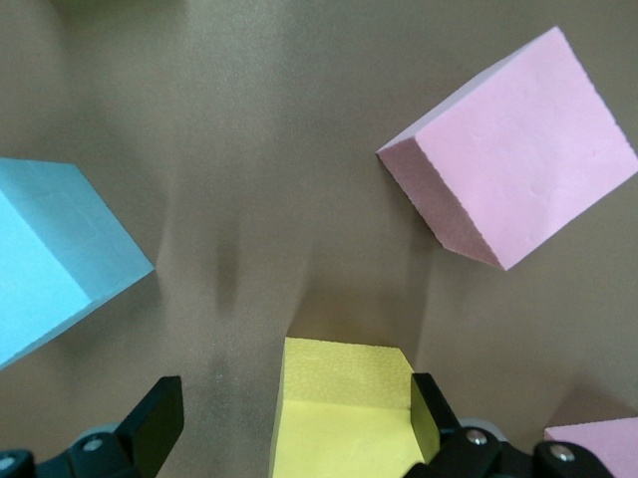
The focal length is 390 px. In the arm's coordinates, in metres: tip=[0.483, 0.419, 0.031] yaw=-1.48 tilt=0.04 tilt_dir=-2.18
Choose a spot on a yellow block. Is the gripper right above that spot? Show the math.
Yellow block: pixel (344, 408)
Spot straight below the gripper: (296, 380)
Offset right in the image ≈ 0.017 m
Offset up in the image ≈ 0.003 m
Image right, in the arm's axes = (cos(yaw), sin(yaw)) = (cos(-1.48), sin(-1.48)) = (0.091, -0.996)
Image up, in the arm's axes = (-sin(yaw), cos(yaw)) = (0.996, 0.091)
Move = offset right × image right + offset up × image up = 0.017 × (0.091, -0.996) + 0.003 × (0.996, 0.091) = (0.005, -0.017) m
Goal = tip + move = (0.483, 0.419) + (0.005, -0.017) = (0.488, 0.402) m
Distance to move = √(0.005² + (-0.017)²) = 0.018 m
Lined up (within 0.02 m)? 0.018 < 0.02, so yes
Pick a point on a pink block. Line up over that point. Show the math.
Pink block: pixel (513, 159)
Spot straight below the gripper: (296, 380)
Offset right in the image ≈ 0.078 m
Offset up in the image ≈ 0.090 m
Image right, in the arm's axes = (cos(yaw), sin(yaw)) = (cos(-1.48), sin(-1.48)) = (0.091, -0.996)
Image up, in the arm's axes = (-sin(yaw), cos(yaw)) = (0.996, 0.091)
Move = offset right × image right + offset up × image up = 0.078 × (0.091, -0.996) + 0.090 × (0.996, 0.091) = (0.097, -0.069) m
Goal = tip + move = (0.483, 0.419) + (0.097, -0.069) = (0.580, 0.350) m
Distance to move = √(0.097² + (-0.069)²) = 0.119 m
Lined up already (within 0.02 m)? 0.119 ≥ 0.02, so no
